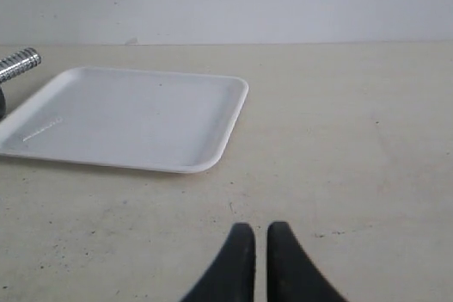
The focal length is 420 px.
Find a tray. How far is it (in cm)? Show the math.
Position in the image: (129, 113)
Opposite edges: (12, 111), (233, 126)
Apparent size = sqrt((233 - 12)^2 + (126 - 111)^2) = 222 px
True size: about 26.4 cm
Depth = focal length * true size / apparent size = 420 * 26.4 / 222 = 49.9 cm
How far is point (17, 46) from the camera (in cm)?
67.3
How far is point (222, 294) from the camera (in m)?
0.079
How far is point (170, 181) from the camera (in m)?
0.405
